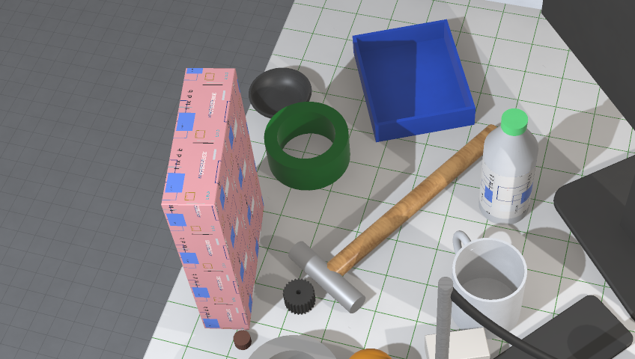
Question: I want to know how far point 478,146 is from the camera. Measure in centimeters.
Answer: 140 centimetres

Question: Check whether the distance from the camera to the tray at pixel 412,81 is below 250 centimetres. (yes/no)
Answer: yes

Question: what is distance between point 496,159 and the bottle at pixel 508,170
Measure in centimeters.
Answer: 2 centimetres

